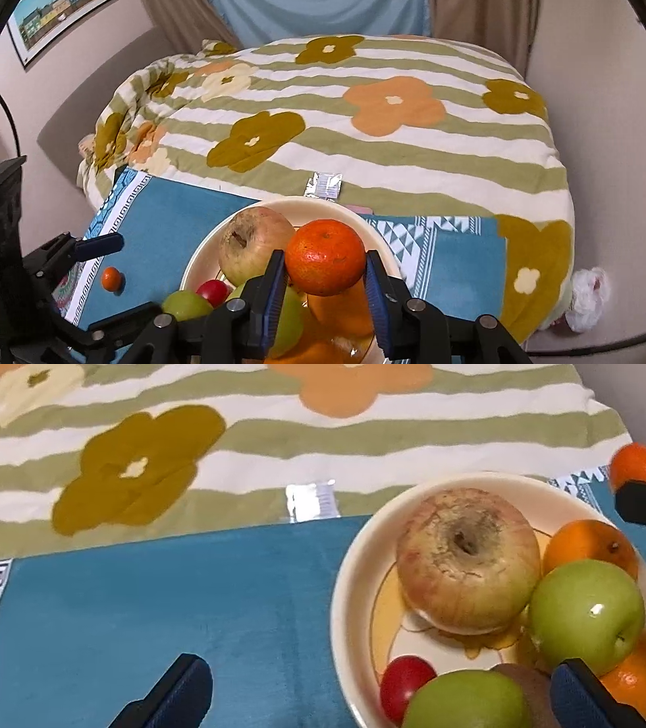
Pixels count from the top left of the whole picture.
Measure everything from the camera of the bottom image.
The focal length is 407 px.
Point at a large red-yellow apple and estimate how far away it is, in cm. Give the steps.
Position in the image: (467, 559)
Endpoints: (407, 518), (526, 604)
Size in the image = √((526 - 407)² + (604 - 518)²) = 147 px
Real size ≈ 6.8 cm
Depth = focal length · real size / size in the image = 407 · 6.8 / 147 = 18.8 cm
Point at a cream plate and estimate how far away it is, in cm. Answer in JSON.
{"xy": [359, 562], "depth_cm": 20.4}
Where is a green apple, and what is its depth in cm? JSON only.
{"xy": [586, 617], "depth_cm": 14.6}
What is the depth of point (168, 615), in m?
0.211
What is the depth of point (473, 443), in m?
0.581
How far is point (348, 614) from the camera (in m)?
0.191
